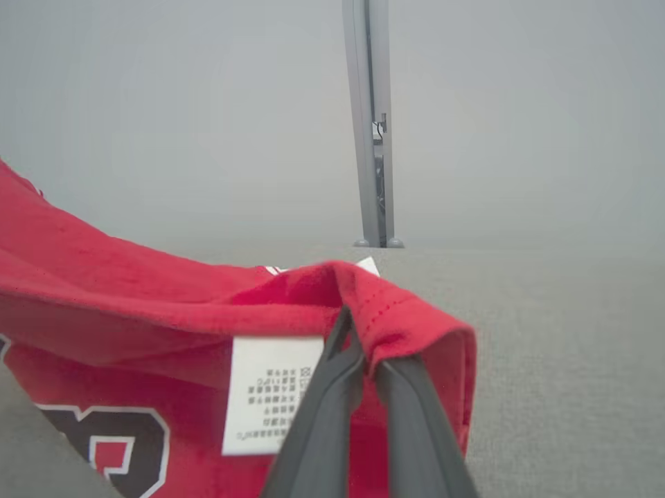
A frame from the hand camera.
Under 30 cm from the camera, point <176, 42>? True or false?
false
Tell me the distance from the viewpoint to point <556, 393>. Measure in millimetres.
Point <556, 393> sits about 237 mm away.
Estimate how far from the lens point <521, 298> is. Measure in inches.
Roughly 14.1 in.
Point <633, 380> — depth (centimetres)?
Depth: 24.0 cm.
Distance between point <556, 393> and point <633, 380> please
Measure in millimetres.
About 70 mm.
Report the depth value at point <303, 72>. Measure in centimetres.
Maybe 64.9 cm.
